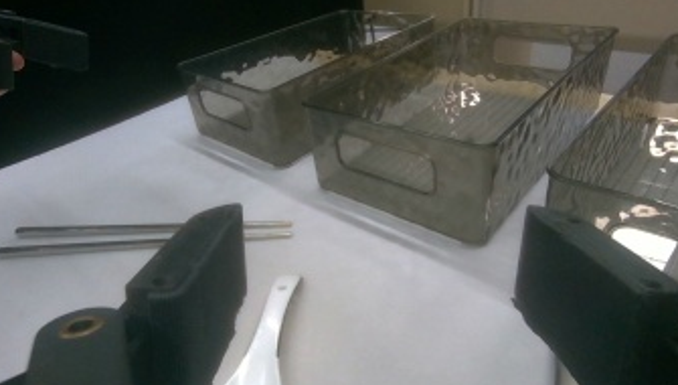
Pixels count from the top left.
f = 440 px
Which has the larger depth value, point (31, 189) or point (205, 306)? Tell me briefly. Out of point (31, 189) and point (205, 306), the one further from the camera is point (31, 189).
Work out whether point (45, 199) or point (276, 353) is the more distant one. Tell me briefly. Checking point (45, 199) against point (276, 353), the farther from the camera turns out to be point (45, 199).
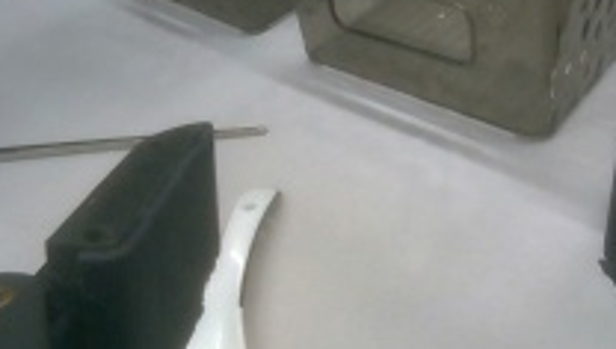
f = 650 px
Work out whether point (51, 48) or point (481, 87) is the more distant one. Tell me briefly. Checking point (51, 48) against point (481, 87), the farther from the camera turns out to be point (51, 48).
